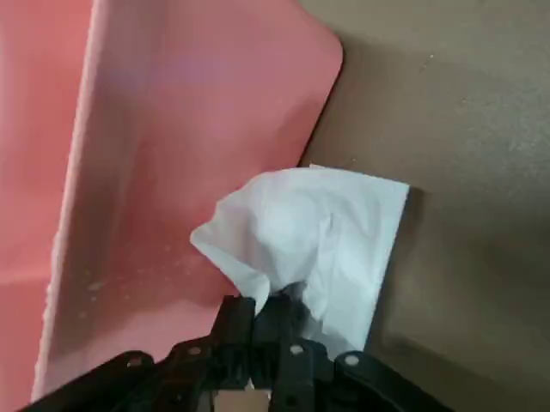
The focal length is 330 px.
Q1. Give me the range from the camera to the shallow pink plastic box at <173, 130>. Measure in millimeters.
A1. I'd estimate 103 millimeters.

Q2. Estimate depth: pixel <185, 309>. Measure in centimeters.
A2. It's about 16.1 centimeters away.

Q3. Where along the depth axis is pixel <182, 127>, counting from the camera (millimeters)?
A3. Roughly 104 millimeters.

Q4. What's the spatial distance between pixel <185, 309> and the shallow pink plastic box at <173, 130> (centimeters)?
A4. Best guess: 9.4 centimeters.

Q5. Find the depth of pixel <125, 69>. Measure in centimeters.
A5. It's about 8.3 centimeters away.

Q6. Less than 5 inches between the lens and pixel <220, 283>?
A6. no

